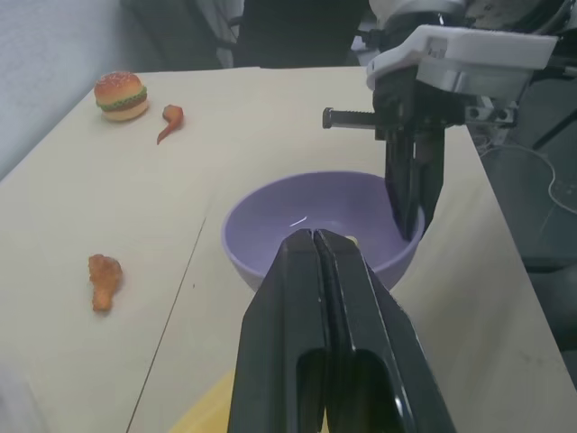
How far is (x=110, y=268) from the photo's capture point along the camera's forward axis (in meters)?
0.40

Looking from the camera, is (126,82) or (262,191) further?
(126,82)

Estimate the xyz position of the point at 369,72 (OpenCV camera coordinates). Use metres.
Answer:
(0.054, -0.094, 0.226)

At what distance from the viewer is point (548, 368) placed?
0.998 ft

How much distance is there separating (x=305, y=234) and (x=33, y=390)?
1.261ft

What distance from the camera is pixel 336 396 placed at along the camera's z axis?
61 mm

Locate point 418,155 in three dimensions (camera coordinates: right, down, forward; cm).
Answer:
(8.1, -3.9, 21.6)

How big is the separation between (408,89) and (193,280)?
11.72 inches

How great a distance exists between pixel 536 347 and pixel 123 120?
704 mm

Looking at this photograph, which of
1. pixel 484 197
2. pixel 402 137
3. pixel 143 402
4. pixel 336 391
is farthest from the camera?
pixel 484 197

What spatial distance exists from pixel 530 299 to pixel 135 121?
26.45 inches

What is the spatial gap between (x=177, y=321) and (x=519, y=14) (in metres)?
0.39

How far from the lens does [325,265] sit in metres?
0.07

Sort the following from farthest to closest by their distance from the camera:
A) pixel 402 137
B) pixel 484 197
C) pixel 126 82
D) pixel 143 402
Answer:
pixel 126 82 → pixel 484 197 → pixel 143 402 → pixel 402 137

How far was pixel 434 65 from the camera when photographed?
158 millimetres

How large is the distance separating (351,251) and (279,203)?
20.1cm

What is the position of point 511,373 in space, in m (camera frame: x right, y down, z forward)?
(0.197, 0.134, 0.306)

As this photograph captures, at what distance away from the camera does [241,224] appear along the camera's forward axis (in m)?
0.26

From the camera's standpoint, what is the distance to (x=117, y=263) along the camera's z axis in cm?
40.9

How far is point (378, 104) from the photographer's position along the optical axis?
0.747 feet

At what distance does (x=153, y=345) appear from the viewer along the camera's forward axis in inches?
13.80

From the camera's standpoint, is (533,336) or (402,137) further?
(533,336)

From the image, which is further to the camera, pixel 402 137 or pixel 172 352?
pixel 172 352
